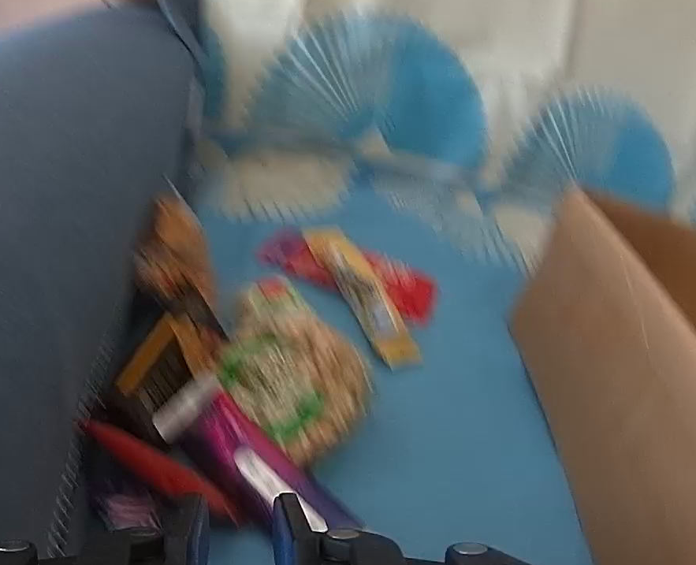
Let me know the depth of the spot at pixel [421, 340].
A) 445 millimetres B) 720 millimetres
A

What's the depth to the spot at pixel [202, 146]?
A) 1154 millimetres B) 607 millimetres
B

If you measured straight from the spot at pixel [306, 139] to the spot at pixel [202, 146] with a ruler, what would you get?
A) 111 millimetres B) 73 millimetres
A

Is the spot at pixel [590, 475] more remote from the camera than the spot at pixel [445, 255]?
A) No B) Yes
A

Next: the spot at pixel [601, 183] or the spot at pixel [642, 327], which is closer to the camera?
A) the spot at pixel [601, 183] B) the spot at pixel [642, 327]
B

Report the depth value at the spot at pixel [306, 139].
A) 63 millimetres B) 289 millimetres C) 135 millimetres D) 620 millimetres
D

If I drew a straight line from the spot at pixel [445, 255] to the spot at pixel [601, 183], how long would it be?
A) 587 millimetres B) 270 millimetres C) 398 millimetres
B

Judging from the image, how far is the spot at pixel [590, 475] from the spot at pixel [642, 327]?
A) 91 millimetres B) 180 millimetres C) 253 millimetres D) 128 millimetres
A

